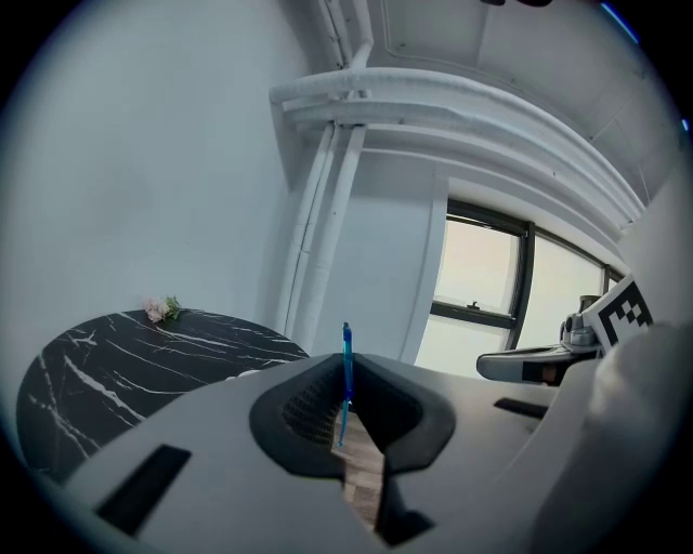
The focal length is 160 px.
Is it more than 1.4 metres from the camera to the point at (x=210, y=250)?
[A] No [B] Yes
[A] No
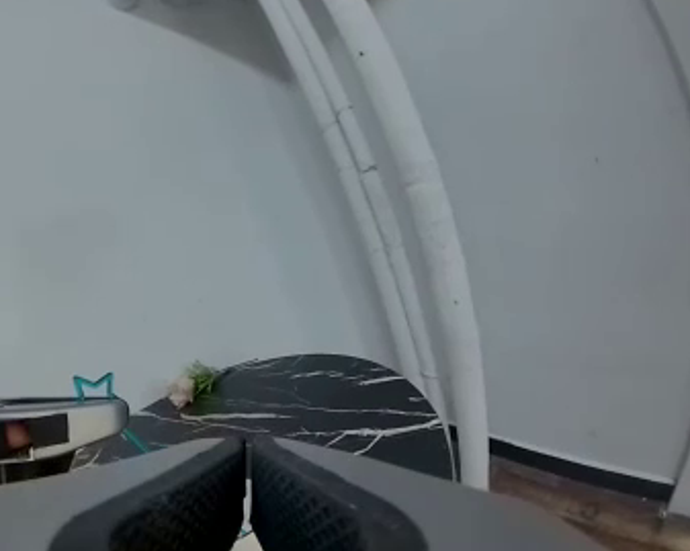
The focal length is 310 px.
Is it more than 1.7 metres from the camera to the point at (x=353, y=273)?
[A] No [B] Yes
[A] No
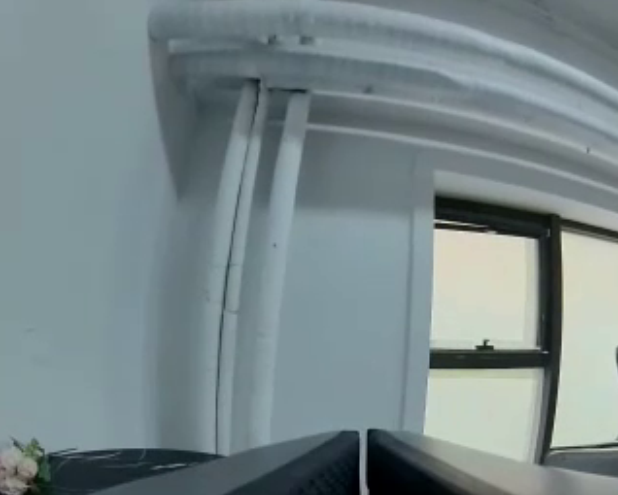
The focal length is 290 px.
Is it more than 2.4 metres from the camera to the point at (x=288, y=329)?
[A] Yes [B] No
[B] No
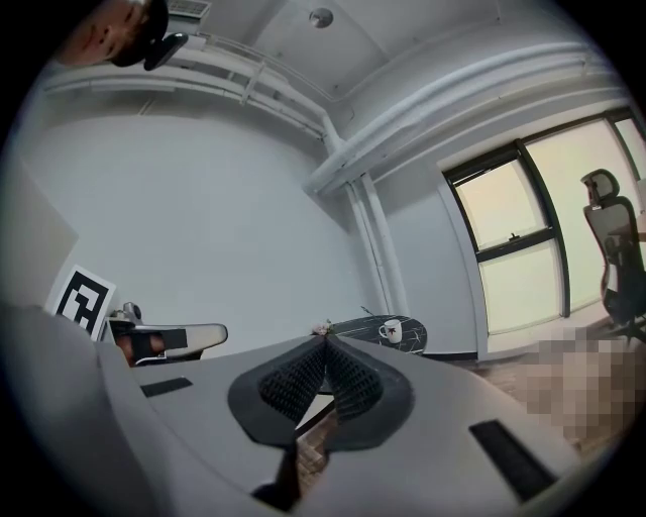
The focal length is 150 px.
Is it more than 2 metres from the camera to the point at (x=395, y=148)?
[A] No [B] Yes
[A] No
